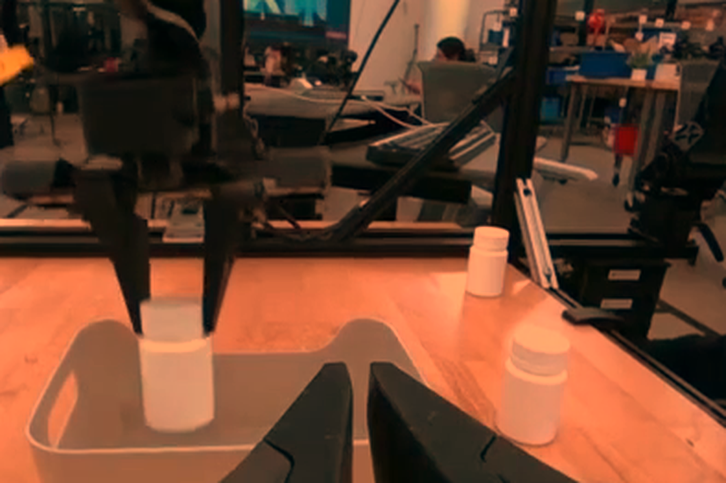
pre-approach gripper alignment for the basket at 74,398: left by 14 cm; down by 13 cm
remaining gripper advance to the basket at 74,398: 20 cm
